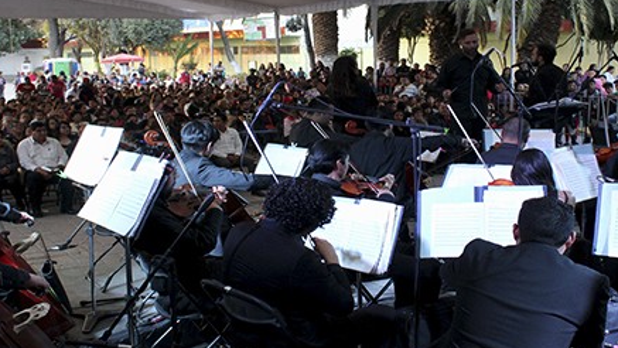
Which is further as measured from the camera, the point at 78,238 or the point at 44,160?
the point at 44,160

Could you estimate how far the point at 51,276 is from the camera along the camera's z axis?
5470 millimetres

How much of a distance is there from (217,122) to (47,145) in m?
2.16

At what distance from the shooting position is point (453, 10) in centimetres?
1887

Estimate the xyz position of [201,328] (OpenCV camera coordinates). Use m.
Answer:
(-0.64, 0.93, 5.01)

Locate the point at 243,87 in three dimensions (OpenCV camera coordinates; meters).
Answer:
(-1.64, -2.20, 20.74)

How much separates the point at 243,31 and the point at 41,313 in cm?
4194

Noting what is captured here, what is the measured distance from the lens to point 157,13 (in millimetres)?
21972

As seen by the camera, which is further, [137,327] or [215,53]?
[215,53]

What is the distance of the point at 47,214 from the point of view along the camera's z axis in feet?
32.1

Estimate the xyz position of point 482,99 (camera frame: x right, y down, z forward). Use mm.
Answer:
(1828, -780, 8514)

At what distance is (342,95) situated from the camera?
323 inches

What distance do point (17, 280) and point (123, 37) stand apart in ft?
136

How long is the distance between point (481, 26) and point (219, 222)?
48.5 ft

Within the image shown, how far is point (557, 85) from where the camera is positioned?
29.2ft

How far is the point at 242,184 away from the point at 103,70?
43.8 m

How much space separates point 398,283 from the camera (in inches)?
195

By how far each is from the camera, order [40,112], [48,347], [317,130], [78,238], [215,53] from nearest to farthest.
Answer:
[48,347], [317,130], [78,238], [40,112], [215,53]

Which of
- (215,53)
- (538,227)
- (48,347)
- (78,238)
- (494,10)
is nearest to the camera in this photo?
(538,227)

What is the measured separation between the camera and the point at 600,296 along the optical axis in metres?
2.95

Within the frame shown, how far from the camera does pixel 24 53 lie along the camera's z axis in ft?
151

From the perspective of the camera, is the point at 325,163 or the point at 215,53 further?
the point at 215,53

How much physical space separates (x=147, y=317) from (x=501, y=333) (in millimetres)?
3270
